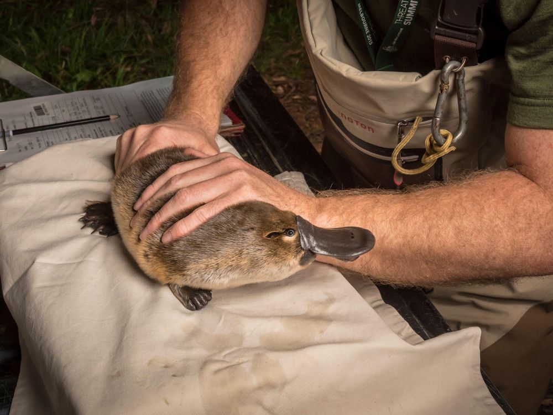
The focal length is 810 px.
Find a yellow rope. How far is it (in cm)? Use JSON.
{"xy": [430, 150], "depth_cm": 88.9}
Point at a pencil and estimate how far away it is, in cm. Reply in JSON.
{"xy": [61, 125], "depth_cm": 110.6}
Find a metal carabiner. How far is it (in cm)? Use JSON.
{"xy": [459, 100], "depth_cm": 83.9}
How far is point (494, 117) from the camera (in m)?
0.935
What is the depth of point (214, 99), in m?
1.053
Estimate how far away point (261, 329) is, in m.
0.768
